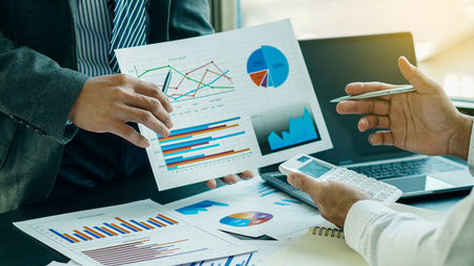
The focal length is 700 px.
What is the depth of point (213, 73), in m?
0.99
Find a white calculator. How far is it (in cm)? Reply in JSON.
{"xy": [339, 176], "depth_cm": 91.8}
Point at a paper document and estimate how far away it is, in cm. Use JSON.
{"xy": [131, 238], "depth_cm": 83.5}
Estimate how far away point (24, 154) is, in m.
1.01
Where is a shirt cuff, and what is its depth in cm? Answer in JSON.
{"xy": [361, 220], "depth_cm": 77.0}
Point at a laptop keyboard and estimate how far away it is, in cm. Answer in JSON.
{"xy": [405, 168], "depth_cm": 106.6}
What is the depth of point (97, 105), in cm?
87.1
